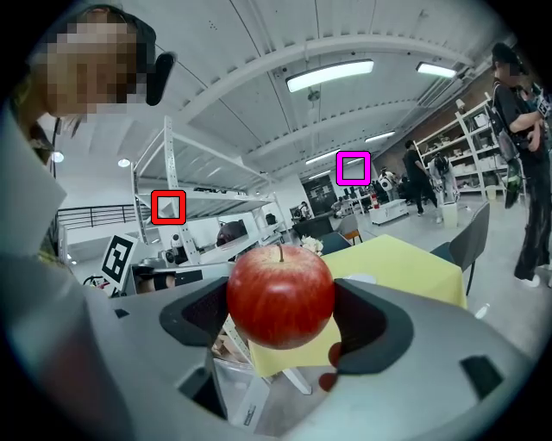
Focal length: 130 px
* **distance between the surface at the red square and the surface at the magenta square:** 6.20 m
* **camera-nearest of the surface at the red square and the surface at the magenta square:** The surface at the red square
